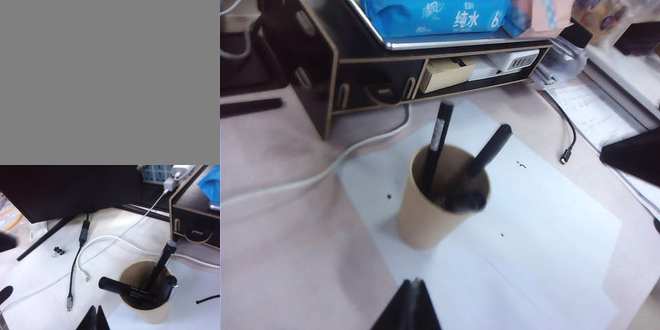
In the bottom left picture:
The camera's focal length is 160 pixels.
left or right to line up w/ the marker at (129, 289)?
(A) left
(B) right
B

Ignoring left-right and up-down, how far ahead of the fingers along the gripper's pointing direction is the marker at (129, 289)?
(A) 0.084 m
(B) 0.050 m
A

